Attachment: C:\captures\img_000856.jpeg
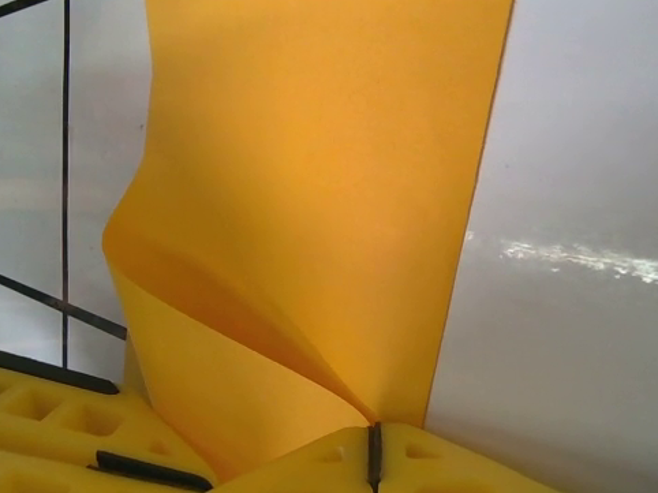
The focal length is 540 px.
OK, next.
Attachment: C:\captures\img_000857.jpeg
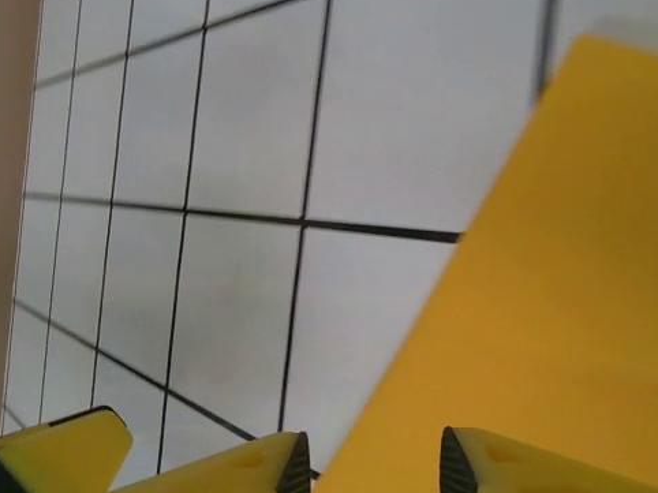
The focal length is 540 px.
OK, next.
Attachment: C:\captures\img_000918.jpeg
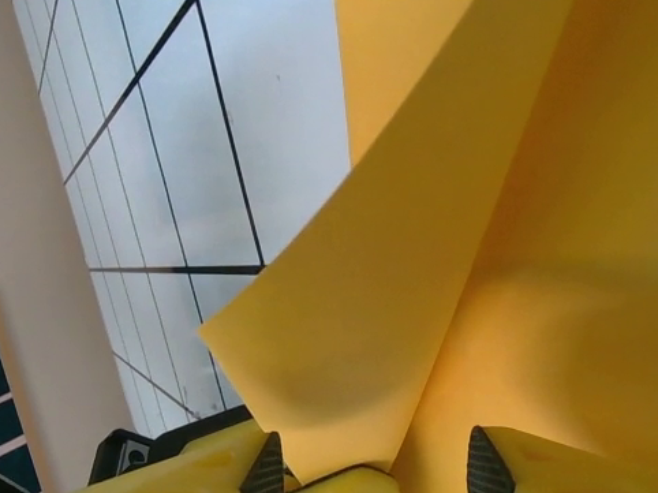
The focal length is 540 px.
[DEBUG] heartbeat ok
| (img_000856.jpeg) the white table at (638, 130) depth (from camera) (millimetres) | 67 |
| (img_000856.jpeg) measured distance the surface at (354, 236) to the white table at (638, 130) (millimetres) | 48 |
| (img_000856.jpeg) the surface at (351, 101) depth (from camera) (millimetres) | 96 |
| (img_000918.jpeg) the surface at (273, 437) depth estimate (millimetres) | 88 |
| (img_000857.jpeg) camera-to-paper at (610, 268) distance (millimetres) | 138 |
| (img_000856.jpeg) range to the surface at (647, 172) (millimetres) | 66 |
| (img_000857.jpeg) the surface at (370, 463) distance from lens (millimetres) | 192 |
